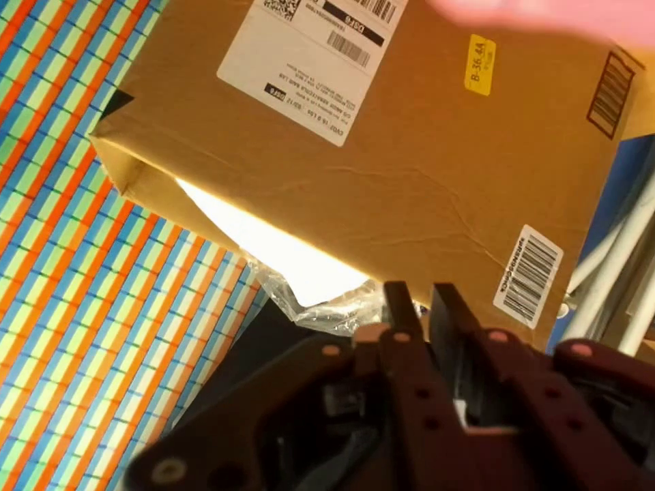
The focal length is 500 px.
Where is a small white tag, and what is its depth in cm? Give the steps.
Pixel: (537, 254)
Opposite edges: (512, 317), (545, 237)
Apparent span = sqrt((545 - 512)**2 + (317 - 237)**2) = 87 px
True span ~ 7.4 cm
Distance from the camera = focal length * true span / apparent span = 500 * 7.4 / 87 = 42.5 cm
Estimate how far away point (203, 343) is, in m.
0.841
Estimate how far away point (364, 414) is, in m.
0.122
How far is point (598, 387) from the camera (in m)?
0.113
